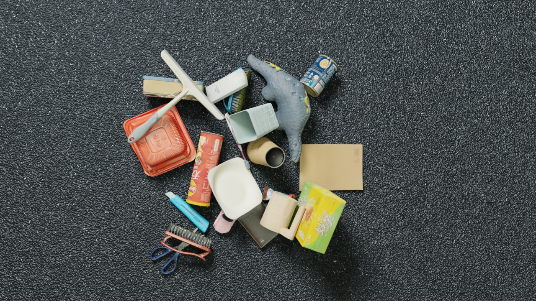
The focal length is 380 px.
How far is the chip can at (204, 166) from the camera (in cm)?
113.4
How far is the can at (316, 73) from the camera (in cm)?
118.4
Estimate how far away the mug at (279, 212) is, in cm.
113.0
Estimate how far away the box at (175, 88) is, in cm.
110.4
